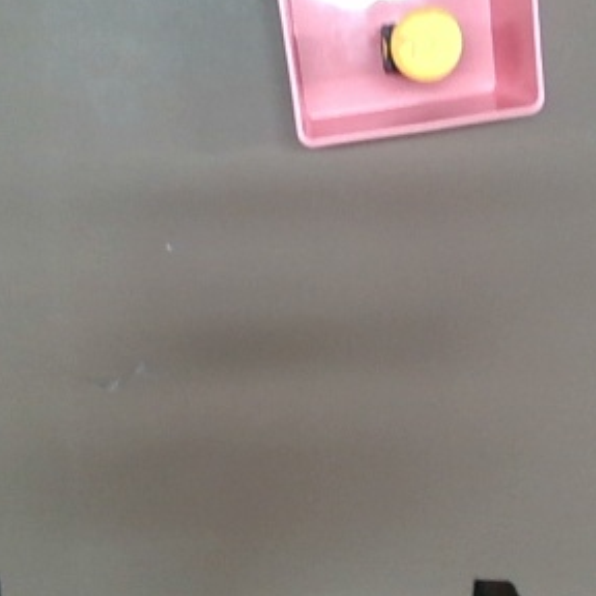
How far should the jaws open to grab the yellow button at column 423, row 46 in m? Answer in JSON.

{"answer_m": 0.040}

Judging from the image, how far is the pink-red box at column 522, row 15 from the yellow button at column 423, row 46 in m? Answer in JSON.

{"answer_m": 0.070}

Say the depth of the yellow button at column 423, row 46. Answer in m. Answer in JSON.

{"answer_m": 0.439}

